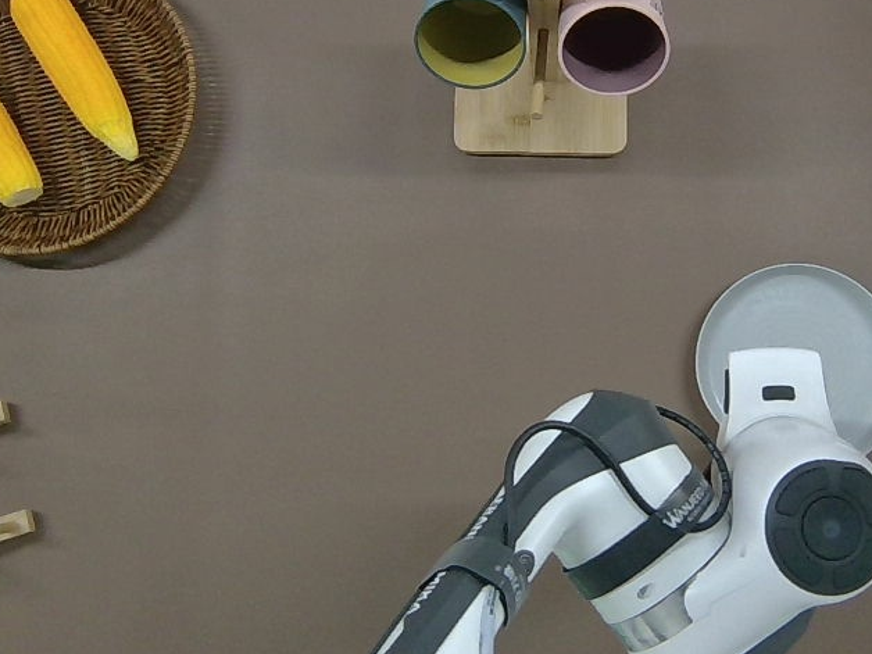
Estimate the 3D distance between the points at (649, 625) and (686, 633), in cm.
2.1
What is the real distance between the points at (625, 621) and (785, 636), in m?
0.089
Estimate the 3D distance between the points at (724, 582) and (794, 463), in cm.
7.4
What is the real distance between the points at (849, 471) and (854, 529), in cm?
2.9
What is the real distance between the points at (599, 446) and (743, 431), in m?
0.136
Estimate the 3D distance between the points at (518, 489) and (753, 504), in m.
0.125
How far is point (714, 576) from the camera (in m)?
0.518
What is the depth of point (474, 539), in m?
0.497
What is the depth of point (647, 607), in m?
0.529
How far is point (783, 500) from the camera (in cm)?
49.8
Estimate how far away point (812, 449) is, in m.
0.520
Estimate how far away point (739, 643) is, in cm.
52.1
